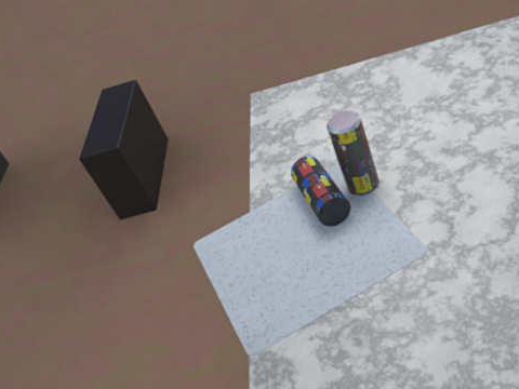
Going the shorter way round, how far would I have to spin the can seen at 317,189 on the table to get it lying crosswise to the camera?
around 72 deg
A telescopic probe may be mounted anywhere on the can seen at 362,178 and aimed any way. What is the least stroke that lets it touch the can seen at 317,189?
around 1.6cm
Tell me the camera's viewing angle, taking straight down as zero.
around 52 deg
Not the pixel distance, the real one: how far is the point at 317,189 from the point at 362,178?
around 7.3cm
